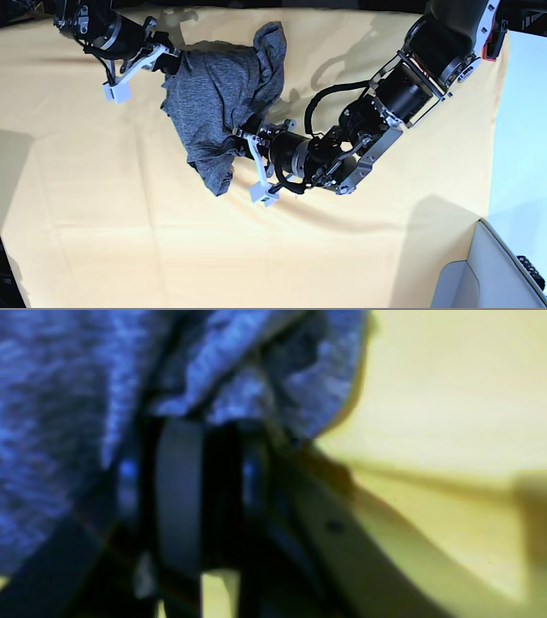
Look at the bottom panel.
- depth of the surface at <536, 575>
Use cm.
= 10.2
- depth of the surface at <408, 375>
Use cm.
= 10.8
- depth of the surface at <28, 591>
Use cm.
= 7.0
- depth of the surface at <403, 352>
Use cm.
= 10.8
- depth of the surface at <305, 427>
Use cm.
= 11.0
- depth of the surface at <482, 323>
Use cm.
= 10.0
